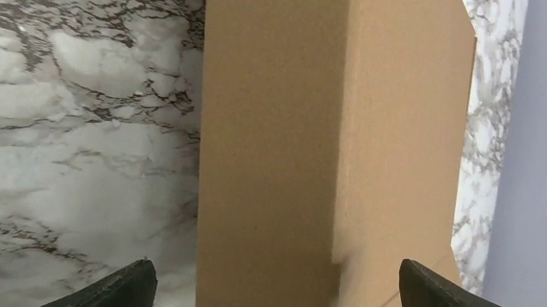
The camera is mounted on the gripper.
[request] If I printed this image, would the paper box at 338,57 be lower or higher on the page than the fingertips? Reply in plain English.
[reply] In the image, the paper box at 338,57 appears higher than the fingertips.
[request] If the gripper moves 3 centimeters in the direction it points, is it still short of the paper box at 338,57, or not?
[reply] Yes.
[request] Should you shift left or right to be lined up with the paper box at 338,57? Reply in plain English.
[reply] Horizontally, the paper box at 338,57 is offset from the gripper to the right.
